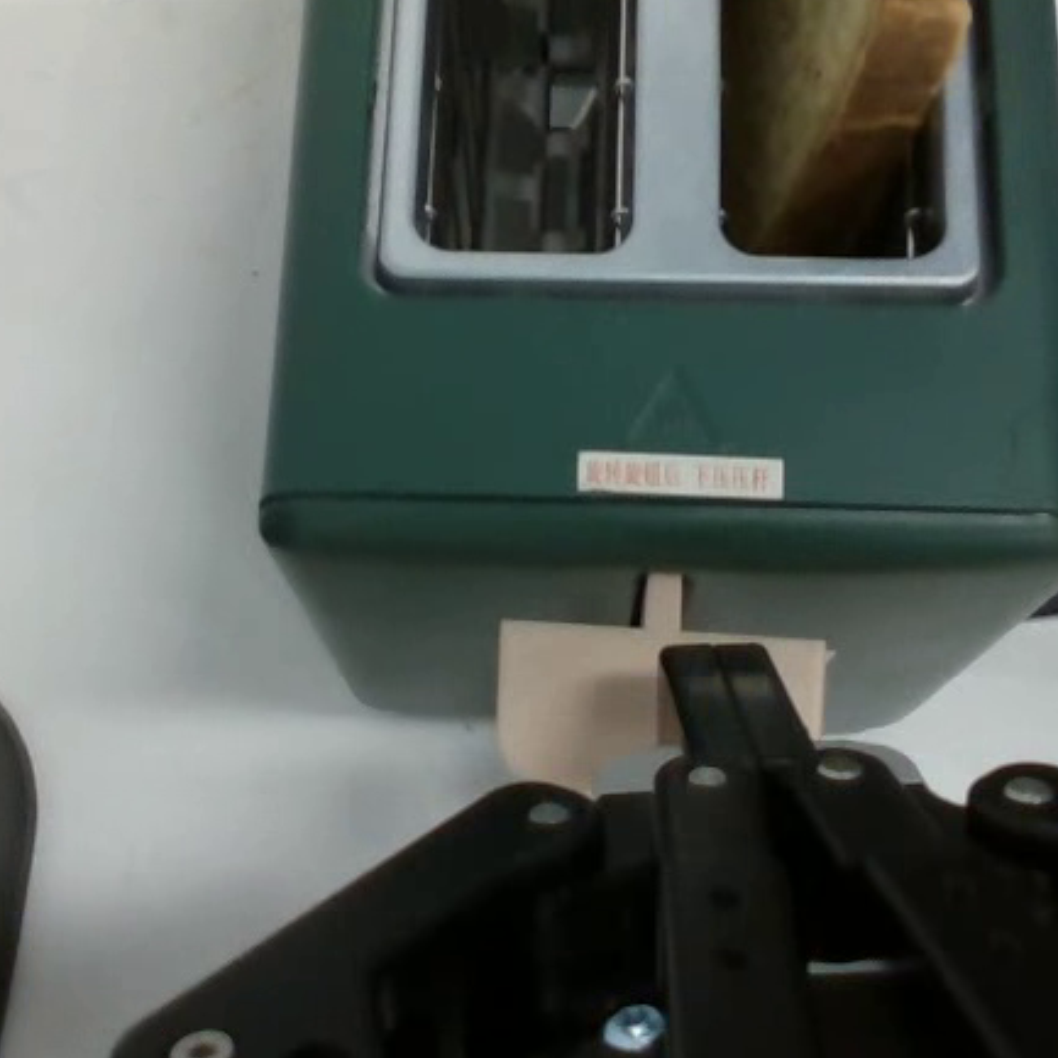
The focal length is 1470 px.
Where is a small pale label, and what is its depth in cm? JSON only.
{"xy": [680, 475], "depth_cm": 22.0}
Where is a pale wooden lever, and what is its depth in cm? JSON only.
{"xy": [582, 700], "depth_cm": 22.4}
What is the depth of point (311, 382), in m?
0.228
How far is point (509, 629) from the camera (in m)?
0.221
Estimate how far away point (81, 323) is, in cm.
40.5
